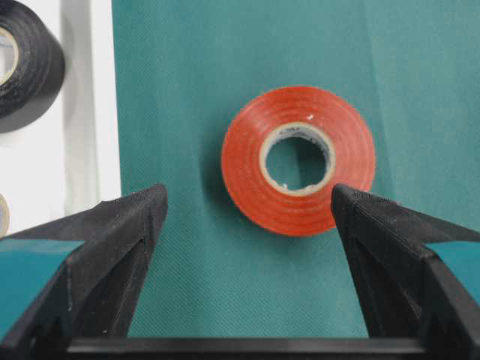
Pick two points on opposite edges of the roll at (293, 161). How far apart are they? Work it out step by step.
Actual span ≈ 7.4 cm
Edges: (244, 214), (348, 103)
Span in the image = sqrt((348 - 244)^2 + (214 - 103)^2) = 152 px
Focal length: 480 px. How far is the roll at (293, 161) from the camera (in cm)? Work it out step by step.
Distance from the camera = focal length * actual span / span in the image = 480 * 7.4 / 152 = 23.4 cm
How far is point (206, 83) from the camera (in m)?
0.258
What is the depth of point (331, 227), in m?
0.222
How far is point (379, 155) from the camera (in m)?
0.246
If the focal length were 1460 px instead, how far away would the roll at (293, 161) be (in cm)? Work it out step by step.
Distance from the camera = focal length * actual span / span in the image = 1460 * 7.4 / 152 = 71.1 cm
